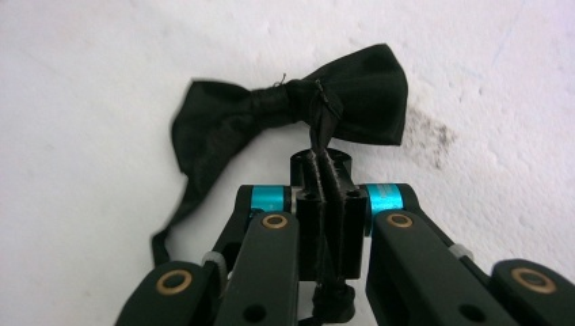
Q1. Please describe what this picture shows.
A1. A black robotic gripper with bright blue parts is holding the strap of a black bow tie that lies on a white surface.

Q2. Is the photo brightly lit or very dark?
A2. Brightly lit

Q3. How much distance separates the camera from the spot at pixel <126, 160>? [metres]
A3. 0.141 m

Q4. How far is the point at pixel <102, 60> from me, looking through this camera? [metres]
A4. 0.163 m

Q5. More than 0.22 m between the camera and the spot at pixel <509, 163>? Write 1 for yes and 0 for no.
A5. 0

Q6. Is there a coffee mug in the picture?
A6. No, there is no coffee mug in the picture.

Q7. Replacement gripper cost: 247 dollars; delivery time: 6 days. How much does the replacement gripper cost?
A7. 247 dollars

